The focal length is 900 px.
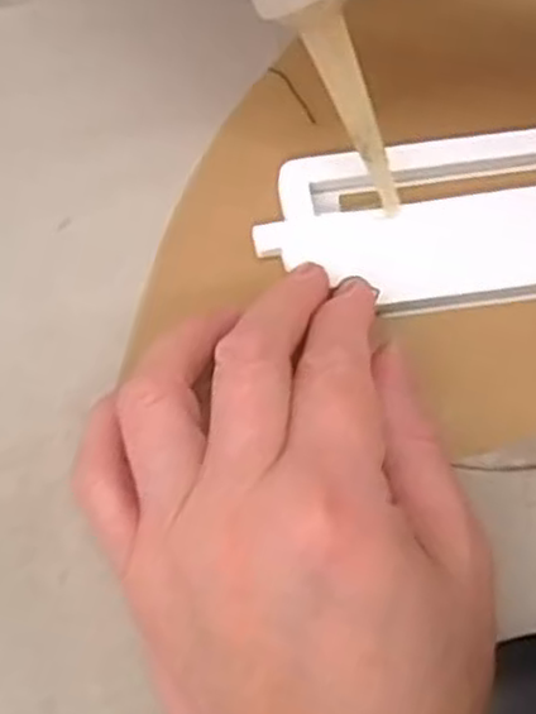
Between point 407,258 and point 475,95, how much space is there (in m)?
0.073

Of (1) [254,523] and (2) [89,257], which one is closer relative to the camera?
(1) [254,523]

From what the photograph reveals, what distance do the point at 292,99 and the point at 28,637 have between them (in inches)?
7.17

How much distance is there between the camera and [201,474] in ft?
0.703

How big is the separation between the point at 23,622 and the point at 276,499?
8.9 cm

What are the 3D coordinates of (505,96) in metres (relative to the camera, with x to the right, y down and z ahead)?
(0.082, -0.090, 0.304)

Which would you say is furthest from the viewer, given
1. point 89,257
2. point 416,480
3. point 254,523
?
point 89,257

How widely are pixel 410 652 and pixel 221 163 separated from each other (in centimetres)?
15.8

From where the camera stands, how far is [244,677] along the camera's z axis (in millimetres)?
210

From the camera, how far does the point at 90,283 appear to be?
27.1 centimetres

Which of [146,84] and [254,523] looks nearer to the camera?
[254,523]

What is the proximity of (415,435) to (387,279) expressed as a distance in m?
0.055

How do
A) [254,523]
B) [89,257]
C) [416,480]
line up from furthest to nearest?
[89,257] → [416,480] → [254,523]

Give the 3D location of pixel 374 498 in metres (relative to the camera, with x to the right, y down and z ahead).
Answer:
(0.024, 0.031, 0.204)

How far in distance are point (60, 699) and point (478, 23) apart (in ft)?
0.802

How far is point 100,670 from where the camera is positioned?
243mm

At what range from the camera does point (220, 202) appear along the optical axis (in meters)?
0.282

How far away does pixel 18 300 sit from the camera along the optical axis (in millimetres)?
267

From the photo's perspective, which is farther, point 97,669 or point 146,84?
point 146,84

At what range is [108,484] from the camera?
22.6 cm

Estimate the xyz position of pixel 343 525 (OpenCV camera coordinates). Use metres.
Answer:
(0.016, 0.036, 0.198)

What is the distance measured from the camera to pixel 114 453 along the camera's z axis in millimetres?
229

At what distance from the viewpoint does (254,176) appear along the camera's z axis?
0.286 meters
